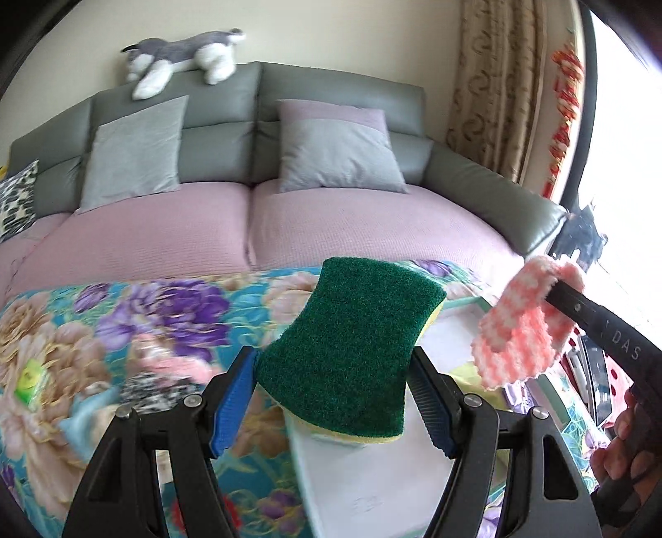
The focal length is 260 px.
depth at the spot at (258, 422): 0.205 meters
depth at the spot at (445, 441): 0.064 meters
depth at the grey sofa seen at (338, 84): 0.803 meters
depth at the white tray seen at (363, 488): 0.161 meters
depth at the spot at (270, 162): 0.822 meters
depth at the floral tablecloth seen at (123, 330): 0.248 meters
